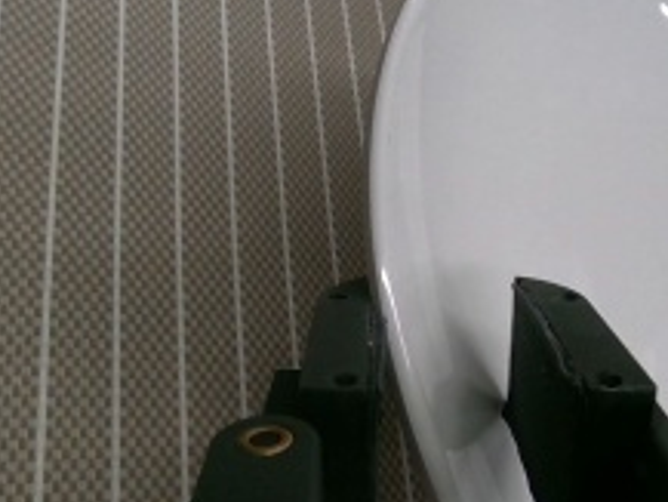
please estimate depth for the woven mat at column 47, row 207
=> about 13.9 centimeters
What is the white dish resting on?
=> The white dish is on a brownish woven surface with pale stripes.
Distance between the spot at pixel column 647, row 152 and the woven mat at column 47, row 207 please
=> about 14.4 centimeters
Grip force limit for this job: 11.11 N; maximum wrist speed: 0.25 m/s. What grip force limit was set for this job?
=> The grip force limit is 11.11 N.
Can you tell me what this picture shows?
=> A close-up of a dark gripper with its two jaws on either side of the rim of a glossy white dish, which rests on a brownish woven surface with pale stripes.
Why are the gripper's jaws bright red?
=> The gripper's jaws aren't bright red; they are black or very dark.
